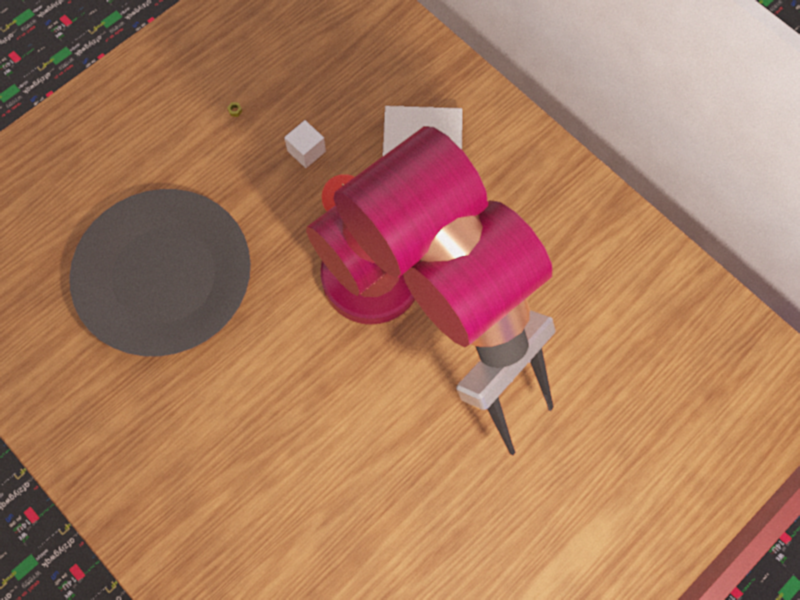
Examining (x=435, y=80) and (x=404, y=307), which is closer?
(x=404, y=307)

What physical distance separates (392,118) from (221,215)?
295 mm

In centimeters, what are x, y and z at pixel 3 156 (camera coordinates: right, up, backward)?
(-60.5, 21.9, -141.5)

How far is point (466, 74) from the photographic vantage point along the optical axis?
1.466 meters

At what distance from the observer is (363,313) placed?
1.293 metres

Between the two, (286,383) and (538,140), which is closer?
(286,383)

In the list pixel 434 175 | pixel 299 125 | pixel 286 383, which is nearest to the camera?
pixel 434 175

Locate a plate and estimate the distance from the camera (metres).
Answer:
(160, 272), 1.346 metres

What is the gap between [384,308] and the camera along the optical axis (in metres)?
1.295

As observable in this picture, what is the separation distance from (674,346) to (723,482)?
0.197 meters

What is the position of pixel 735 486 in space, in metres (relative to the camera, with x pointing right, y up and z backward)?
(0.451, -0.251, -1.247)

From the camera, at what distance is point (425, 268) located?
3.122 feet

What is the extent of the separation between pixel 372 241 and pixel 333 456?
0.415 meters

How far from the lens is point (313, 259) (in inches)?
53.47

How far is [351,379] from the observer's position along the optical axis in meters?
1.297

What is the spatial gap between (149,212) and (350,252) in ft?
1.289

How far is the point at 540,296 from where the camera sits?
4.394ft

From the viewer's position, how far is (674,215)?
1.603m
